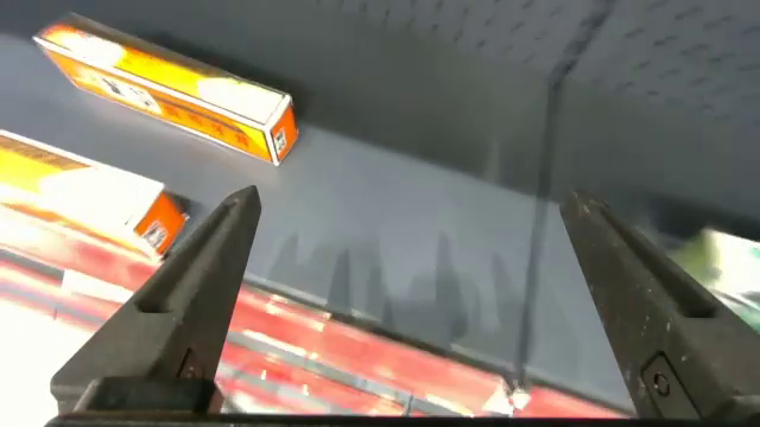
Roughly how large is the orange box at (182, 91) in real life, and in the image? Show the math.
Actual size ~ 20.1 cm
Opposite edges: (35, 37), (296, 134)
Apparent size = sqrt((296 - 35)**2 + (134 - 37)**2) = 278 px
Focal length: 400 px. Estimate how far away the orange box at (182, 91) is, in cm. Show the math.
Depth = focal length * actual size / apparent size = 400 * 20.1 / 278 = 28.9 cm
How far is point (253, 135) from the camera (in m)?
0.281
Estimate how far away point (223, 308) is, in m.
0.098
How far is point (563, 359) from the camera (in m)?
0.250
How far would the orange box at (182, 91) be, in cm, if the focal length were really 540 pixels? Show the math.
Depth = focal length * actual size / apparent size = 540 * 20.1 / 278 = 39.0 cm
